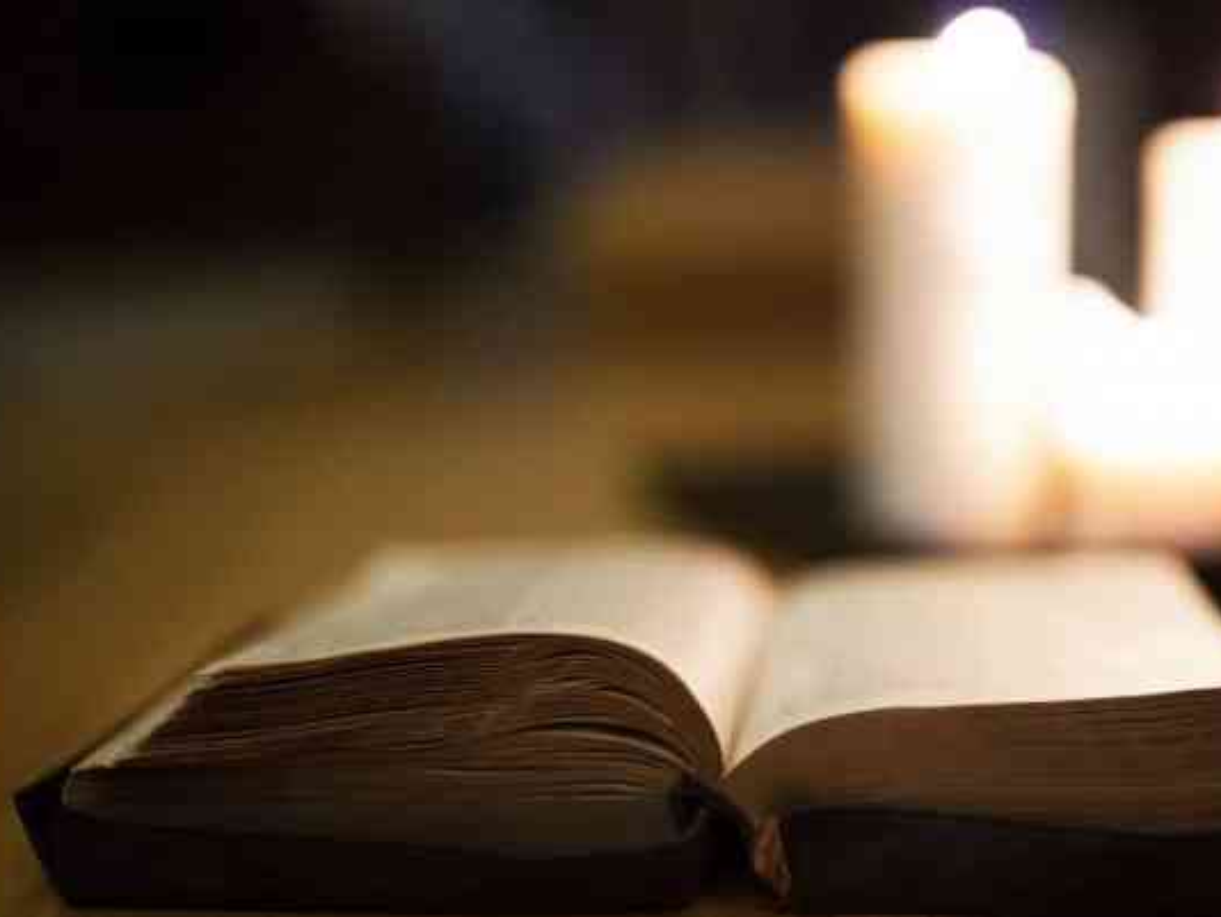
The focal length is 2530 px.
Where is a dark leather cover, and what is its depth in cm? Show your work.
Location: (346, 870)
Opposite edges: (37, 856), (703, 883)
Size in the image = sqrt((703 - 37)^2 + (883 - 856)^2) = 667 px
True size: about 13.9 cm
Distance = focal length * true size / size in the image = 2530 * 13.9 / 667 = 52.7 cm
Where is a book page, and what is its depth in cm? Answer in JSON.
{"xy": [995, 636], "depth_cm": 57.5}
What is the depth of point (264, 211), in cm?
82.8
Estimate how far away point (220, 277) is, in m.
0.841
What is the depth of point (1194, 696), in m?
0.523
